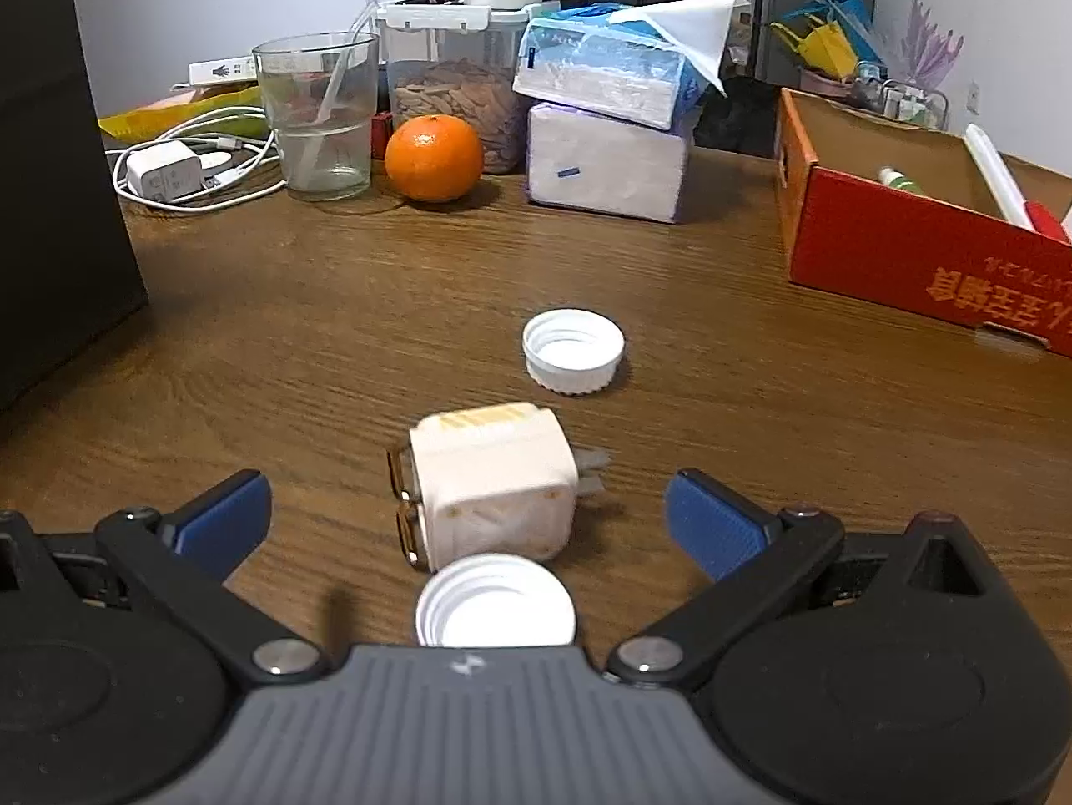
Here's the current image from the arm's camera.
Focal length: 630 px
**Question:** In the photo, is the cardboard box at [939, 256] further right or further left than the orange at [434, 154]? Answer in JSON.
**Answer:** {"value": "right"}

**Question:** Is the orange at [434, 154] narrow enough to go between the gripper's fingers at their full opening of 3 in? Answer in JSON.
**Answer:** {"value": true}

